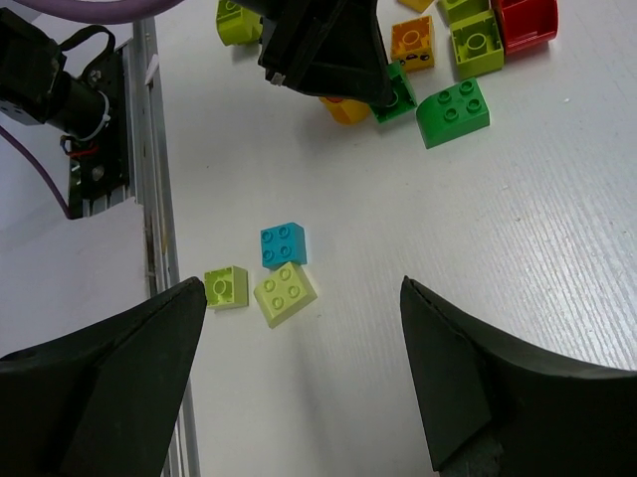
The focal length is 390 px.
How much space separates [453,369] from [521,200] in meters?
0.209

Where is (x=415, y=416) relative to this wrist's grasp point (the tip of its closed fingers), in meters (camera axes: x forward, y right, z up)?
(0.110, 0.071, -0.099)

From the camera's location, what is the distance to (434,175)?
293mm

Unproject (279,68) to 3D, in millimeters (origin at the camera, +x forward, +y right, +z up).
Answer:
(226, -23, 103)

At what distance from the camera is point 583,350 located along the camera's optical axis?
0.229 metres

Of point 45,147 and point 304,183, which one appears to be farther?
point 45,147

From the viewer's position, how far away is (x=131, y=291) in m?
0.396

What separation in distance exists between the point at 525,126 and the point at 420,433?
8.81 inches

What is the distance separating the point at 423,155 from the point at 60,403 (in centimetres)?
28.3

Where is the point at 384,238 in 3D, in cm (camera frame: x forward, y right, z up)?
(29.8, 5.0, 0.5)

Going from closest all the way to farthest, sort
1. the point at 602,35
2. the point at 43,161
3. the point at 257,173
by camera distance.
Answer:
the point at 602,35, the point at 257,173, the point at 43,161

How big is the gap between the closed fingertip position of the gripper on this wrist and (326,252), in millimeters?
168

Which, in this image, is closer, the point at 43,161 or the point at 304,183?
the point at 304,183

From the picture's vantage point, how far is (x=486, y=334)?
93 mm

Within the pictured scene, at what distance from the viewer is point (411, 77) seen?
1.057 ft

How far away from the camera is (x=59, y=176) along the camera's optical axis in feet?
1.661

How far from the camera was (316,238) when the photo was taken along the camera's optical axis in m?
0.323

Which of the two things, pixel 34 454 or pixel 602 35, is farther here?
pixel 602 35

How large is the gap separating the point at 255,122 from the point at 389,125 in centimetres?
13.9

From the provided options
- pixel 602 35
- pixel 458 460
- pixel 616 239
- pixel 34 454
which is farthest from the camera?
pixel 602 35

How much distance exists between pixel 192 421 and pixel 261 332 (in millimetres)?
100

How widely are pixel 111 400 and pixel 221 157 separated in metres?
0.336

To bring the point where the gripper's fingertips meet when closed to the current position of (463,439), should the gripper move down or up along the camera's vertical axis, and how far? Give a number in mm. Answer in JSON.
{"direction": "down", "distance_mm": 27}

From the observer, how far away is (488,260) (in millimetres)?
263

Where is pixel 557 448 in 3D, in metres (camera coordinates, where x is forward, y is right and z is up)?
(0.058, 0.036, -0.031)

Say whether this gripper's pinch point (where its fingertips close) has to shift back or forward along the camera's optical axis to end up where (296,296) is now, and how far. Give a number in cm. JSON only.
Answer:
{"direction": "forward", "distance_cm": 14.7}

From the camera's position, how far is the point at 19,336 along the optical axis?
459mm
